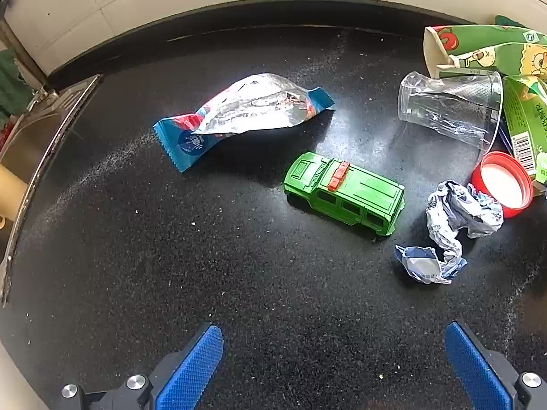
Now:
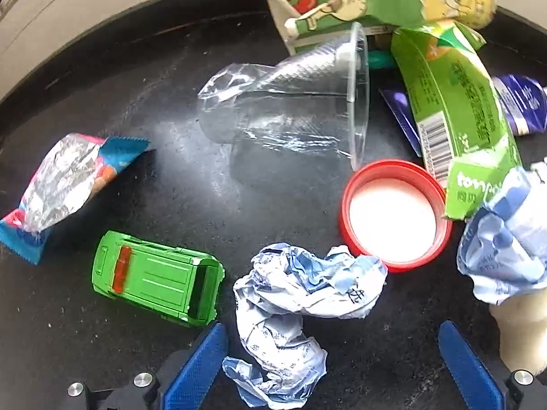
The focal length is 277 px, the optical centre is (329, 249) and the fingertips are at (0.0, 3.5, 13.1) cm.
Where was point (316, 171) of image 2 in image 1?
[457, 151]
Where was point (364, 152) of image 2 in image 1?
[492, 144]
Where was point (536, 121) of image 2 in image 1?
out of view
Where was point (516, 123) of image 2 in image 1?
out of view
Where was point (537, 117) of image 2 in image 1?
out of view
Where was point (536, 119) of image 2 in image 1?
out of view
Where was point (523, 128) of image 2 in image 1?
out of view
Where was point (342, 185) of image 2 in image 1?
[471, 163]
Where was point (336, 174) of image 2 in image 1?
[468, 156]
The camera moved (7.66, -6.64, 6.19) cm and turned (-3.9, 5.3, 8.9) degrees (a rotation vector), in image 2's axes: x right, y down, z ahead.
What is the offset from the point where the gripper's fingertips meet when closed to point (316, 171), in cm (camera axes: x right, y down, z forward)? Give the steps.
Same point in image 1: (457, 151)
Lens distortion: too large to triangulate
Depth by eye ≈ 13.7 cm
Right of the camera ≈ -0.7 cm
Down from the camera ≈ -4.0 cm
Offset = (right, down, depth) - fingertips = (-0.7, -4.0, 13.7) - (0.0, 3.5, 13.1) = (-0.7, -7.5, 0.6) cm
Would closing now pinch that exact spot? no
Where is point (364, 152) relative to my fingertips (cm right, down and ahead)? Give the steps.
Same point in image 1: (492, 144)
Lens distortion: too large to triangulate
Depth by eye ≈ 14.1 cm
Right of the camera ≈ 1.9 cm
Down from the camera ≈ -5.2 cm
Offset = (right, down, depth) - fingertips = (1.9, -5.2, 14.1) - (0.0, 3.5, 13.1) = (1.9, -8.7, 1.0) cm
Would closing now pinch that exact spot? no
